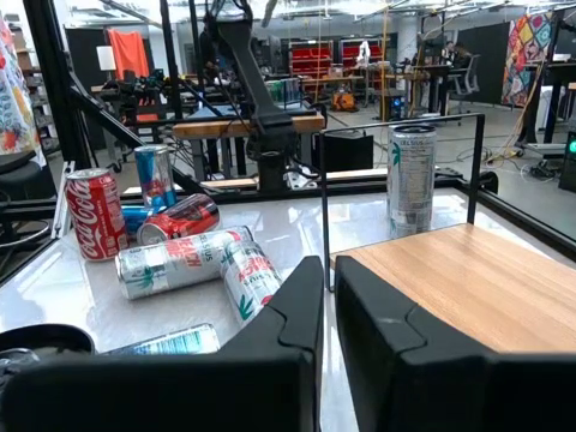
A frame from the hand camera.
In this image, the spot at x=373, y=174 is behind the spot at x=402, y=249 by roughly 41.8 cm.
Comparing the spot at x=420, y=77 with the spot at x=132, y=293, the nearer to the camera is the spot at x=132, y=293.
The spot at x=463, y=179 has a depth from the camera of 76.1 cm.
